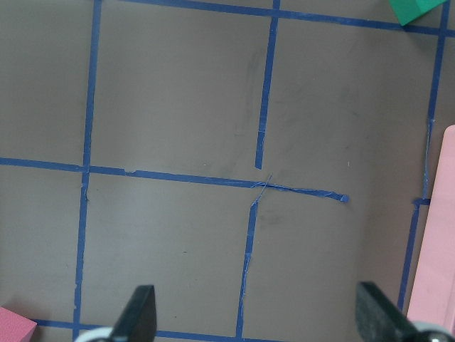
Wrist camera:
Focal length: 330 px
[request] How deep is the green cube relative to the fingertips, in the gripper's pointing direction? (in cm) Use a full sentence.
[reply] Counting only the direction the gripper points, the green cube is ahead of the jaw tips by 29.2 centimeters.
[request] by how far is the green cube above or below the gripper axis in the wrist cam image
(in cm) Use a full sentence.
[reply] Aligning the fingers with the green cube, as seen in the wrist camera, takes a vertical move of 23.8 centimeters up.
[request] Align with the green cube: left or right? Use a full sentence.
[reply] With the gripper as reference, the green cube sits to the right.
